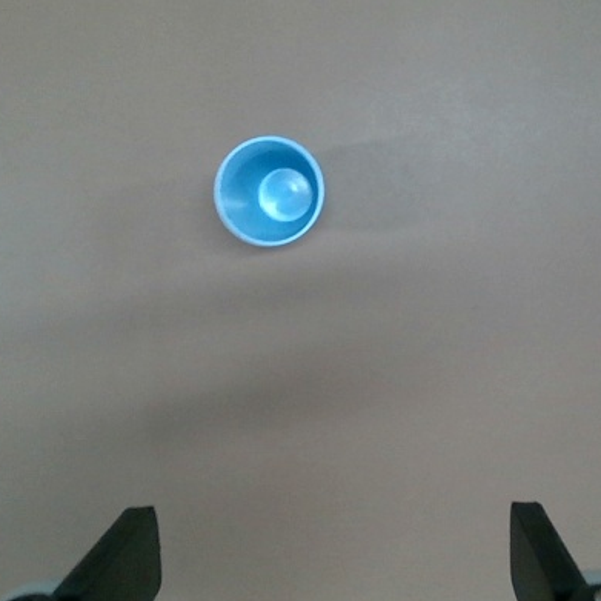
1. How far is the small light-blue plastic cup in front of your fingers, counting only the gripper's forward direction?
roughly 39.3 cm
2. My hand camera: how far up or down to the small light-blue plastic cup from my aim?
up 10.9 cm
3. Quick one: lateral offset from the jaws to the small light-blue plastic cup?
left 8.0 cm
